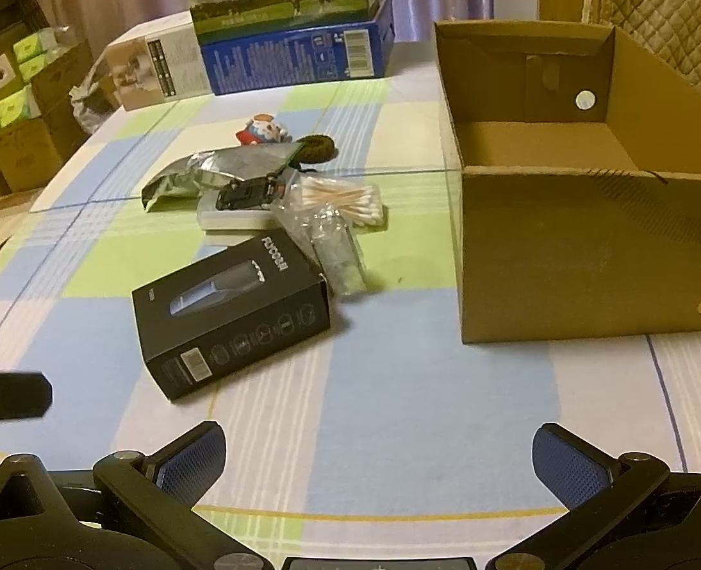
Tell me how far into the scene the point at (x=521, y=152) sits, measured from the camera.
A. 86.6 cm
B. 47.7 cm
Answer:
B. 47.7 cm
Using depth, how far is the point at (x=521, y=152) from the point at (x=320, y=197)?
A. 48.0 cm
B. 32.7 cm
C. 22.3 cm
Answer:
C. 22.3 cm
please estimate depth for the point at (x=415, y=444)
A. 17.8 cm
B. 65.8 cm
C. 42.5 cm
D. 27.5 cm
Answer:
D. 27.5 cm
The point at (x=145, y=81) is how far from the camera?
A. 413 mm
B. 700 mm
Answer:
B. 700 mm
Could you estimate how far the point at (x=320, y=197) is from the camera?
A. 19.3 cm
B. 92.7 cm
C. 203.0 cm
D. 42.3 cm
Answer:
D. 42.3 cm
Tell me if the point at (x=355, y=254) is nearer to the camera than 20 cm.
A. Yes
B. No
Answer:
B. No
